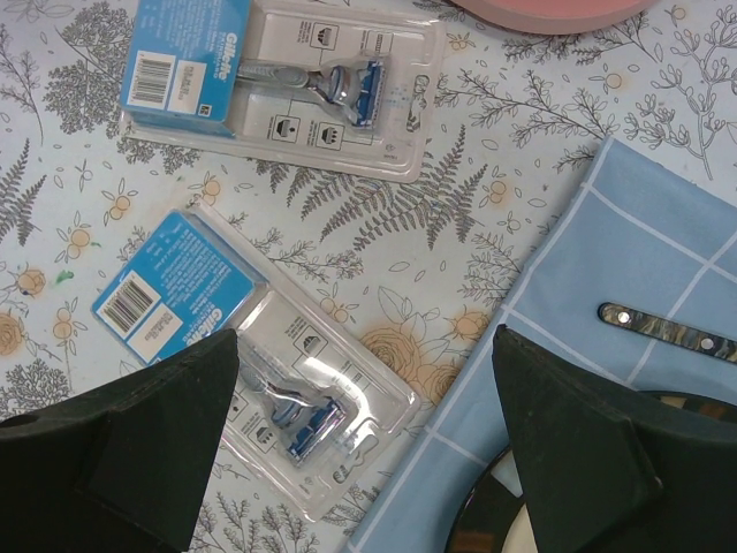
> If this photo were mirrored horizontally, which would appear on the left, the blister pack @ (318,406) or the dark patterned utensil handle @ (674,333)?
The dark patterned utensil handle.
> Which way should the dark patterned utensil handle @ (674,333) slide to get closer to the centre of the photo, left or right?
Left.
